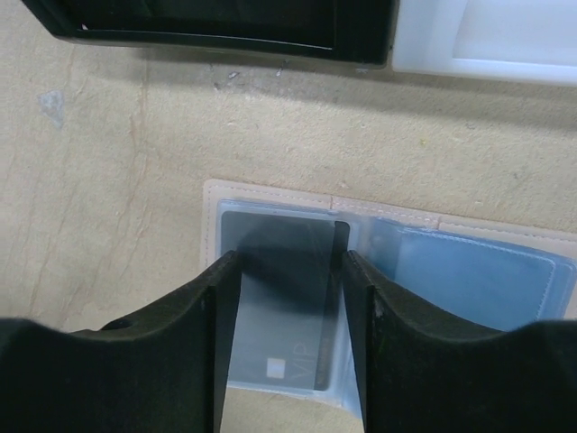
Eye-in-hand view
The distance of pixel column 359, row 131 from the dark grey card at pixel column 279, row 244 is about 5.7 centimetres.
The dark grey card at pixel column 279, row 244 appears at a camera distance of 15.5 centimetres.
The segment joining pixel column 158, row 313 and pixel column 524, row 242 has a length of 13.0 centimetres.
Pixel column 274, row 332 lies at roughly 16.6 centimetres from the camera.
